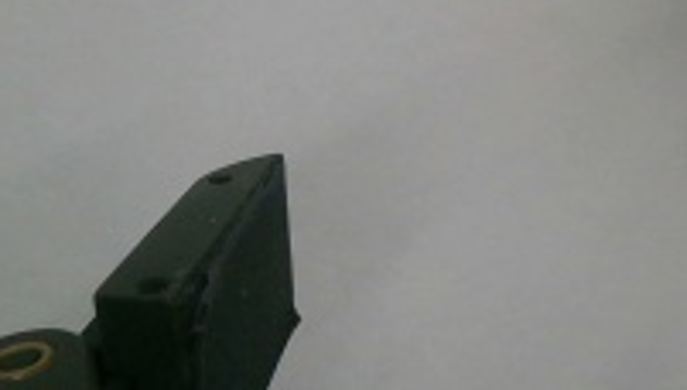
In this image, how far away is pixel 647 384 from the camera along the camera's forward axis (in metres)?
0.18

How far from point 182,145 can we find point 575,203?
0.332 ft

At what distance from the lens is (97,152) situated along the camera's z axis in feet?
0.53

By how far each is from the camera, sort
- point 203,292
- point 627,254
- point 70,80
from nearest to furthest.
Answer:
point 203,292 → point 70,80 → point 627,254

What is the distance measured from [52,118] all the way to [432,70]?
0.09 metres

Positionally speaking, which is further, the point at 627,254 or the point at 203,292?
the point at 627,254

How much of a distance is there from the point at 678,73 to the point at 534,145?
69 millimetres

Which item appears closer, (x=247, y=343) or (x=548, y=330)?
(x=247, y=343)

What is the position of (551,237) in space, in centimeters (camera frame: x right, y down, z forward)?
(5.4, 1.1, 18.7)

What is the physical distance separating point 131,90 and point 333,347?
0.232 feet

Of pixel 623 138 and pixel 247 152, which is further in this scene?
pixel 623 138

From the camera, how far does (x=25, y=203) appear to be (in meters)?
0.15

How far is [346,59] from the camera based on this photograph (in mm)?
191

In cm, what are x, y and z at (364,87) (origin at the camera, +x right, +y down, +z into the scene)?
(0.6, -2.7, 18.9)

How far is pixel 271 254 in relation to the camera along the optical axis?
0.10 meters

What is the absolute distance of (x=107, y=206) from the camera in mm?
157

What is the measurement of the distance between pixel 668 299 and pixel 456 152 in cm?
7.0

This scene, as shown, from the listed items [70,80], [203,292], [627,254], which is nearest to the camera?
[203,292]

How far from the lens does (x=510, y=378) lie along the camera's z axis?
0.550 ft

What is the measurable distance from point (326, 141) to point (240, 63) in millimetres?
27

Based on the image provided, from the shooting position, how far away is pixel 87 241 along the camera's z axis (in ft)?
0.50

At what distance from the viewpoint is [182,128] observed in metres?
0.17

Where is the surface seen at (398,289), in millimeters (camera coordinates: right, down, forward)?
(13, 21, 169)
